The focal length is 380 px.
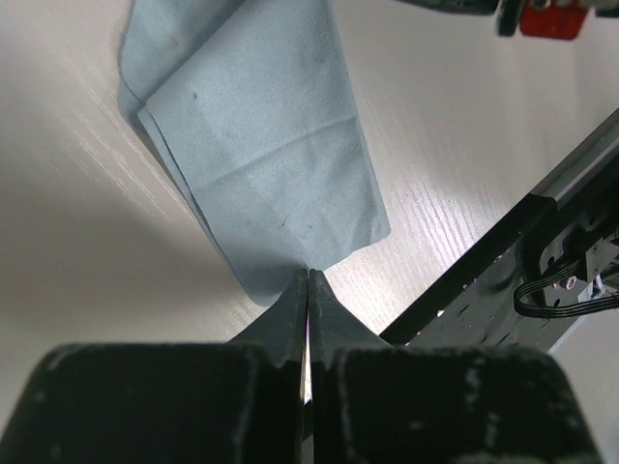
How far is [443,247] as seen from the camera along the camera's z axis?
0.625 ft

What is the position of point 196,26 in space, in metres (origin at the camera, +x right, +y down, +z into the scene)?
(-0.034, -0.060, 0.108)

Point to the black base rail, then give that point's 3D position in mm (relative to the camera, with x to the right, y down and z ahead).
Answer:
[522, 261], at (125, 16, 224)

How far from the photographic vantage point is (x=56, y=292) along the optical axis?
0.113 meters

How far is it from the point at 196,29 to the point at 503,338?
0.238m

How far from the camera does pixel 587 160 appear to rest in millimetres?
229

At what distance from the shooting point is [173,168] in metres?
0.118

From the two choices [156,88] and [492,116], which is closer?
[156,88]

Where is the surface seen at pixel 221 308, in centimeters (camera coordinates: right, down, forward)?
(-3.4, 2.8, 14.2)

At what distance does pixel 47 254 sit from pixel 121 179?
3.0 centimetres

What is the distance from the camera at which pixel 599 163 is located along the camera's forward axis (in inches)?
9.15

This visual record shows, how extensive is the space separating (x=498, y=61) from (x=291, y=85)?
0.103 metres

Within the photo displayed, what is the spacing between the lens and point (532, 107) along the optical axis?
18.9 centimetres

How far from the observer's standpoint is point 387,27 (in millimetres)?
137

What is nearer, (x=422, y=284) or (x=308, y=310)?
(x=308, y=310)

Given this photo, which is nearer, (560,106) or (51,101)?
(51,101)

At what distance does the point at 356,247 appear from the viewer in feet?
0.535
